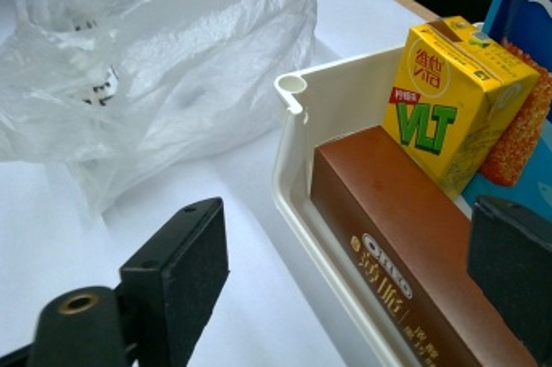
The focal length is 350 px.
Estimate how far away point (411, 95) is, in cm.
22.0
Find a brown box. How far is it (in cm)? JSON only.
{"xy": [395, 266], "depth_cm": 17.5}
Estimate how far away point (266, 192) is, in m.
0.26
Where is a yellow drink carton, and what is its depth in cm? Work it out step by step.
Pixel: (443, 103)
Edge pixels: (397, 65), (498, 137)
Apparent span = sqrt((498 - 397)^2 + (137 - 65)^2) = 124 px
True span ≈ 7.5 cm
Distance from the camera = focal length * true span / apparent span = 350 * 7.5 / 124 = 21.2 cm
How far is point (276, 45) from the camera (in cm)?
24.1
